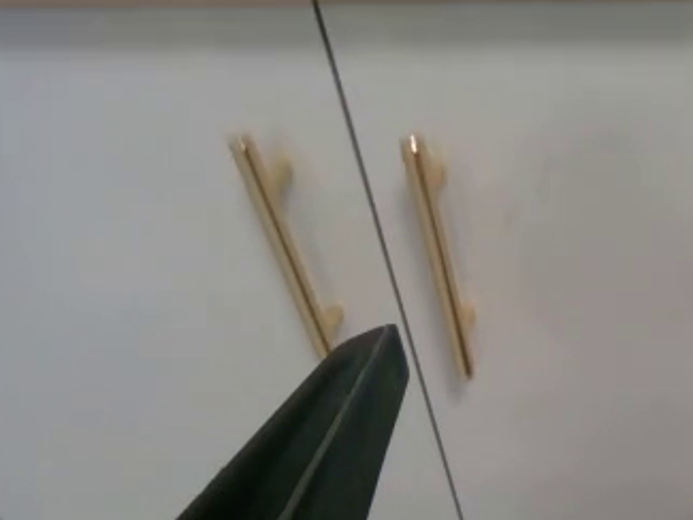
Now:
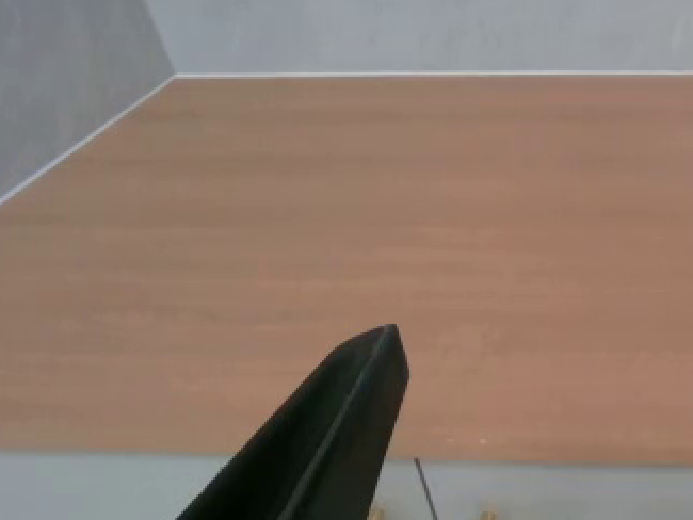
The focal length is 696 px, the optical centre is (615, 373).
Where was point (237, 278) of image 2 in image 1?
out of view
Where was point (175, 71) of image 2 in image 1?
out of view
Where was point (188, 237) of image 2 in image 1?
out of view
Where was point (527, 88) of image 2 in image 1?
out of view
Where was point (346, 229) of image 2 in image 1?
out of view
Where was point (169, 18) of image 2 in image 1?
out of view
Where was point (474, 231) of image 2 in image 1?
out of view
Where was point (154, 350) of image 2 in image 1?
out of view
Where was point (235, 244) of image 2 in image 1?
out of view
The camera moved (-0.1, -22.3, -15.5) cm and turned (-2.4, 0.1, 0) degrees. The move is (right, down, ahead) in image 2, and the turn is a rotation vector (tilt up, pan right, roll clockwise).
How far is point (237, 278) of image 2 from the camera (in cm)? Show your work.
Same point in image 1: out of view, so can't triangulate
Depth by eye ≈ 53.5 cm
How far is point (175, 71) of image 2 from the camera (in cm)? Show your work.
Same point in image 1: out of view, so can't triangulate
Depth by eye ≈ 84.0 cm
